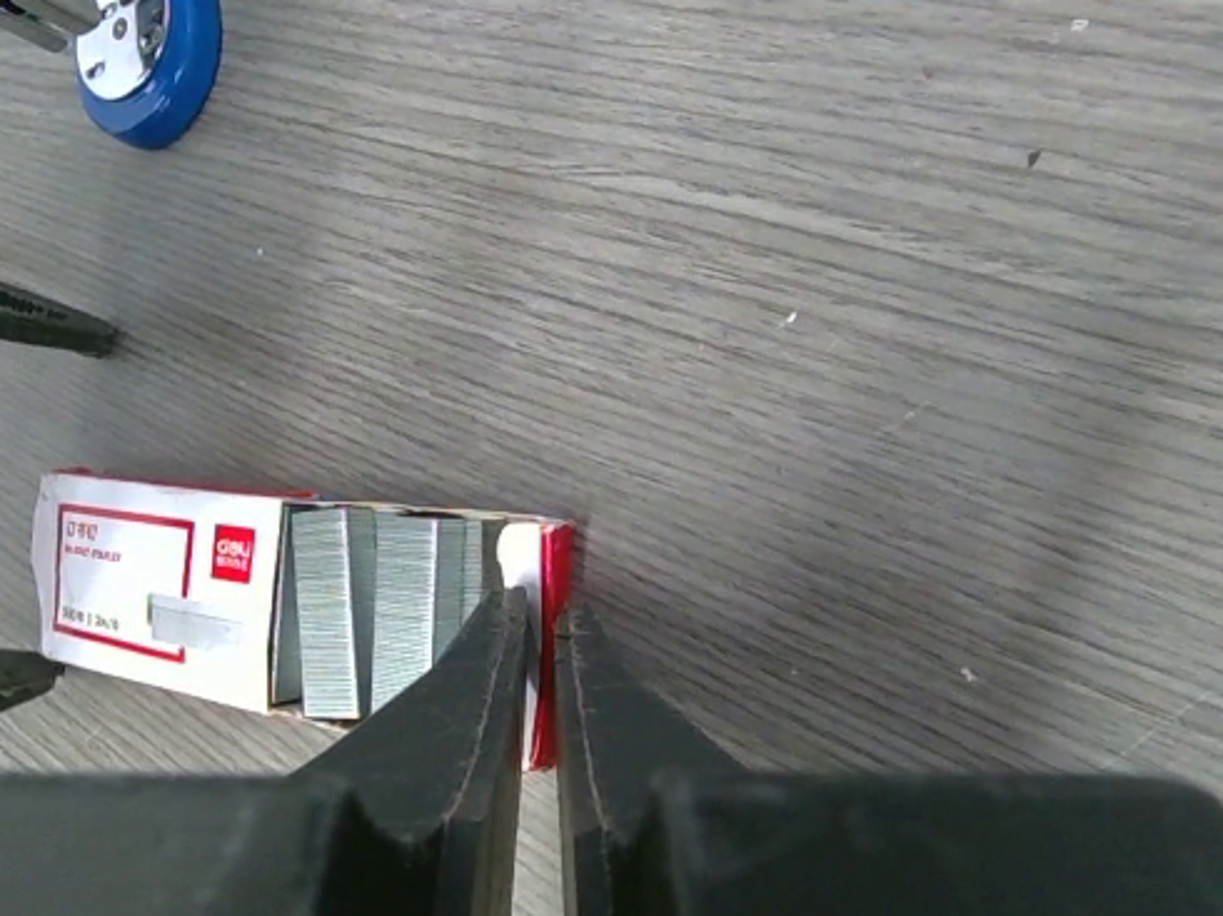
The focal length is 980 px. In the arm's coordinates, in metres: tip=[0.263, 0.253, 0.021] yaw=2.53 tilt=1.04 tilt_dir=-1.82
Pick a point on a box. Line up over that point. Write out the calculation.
Box: at (265, 602)
Spot straight below the gripper: (537, 618)
Gap right in the image: about -0.050 m
Gap up in the image: about 0.002 m
Image right, in the arm's axes = (cos(yaw), sin(yaw)) = (cos(2.53), sin(2.53)) = (-0.819, 0.574)
Image up, in the arm's axes = (-sin(yaw), cos(yaw)) = (-0.574, -0.819)
Move = gap right * image right + gap up * image up = -0.050 * (-0.819, 0.574) + 0.002 * (-0.574, -0.819) = (0.040, -0.030) m
Goal = tip + move = (0.263, 0.253) + (0.040, -0.030) = (0.303, 0.223) m
Distance to move = sqrt(0.040^2 + (-0.030)^2) = 0.050 m
Already lined up (within 0.02 m)? 0.050 >= 0.02, so no
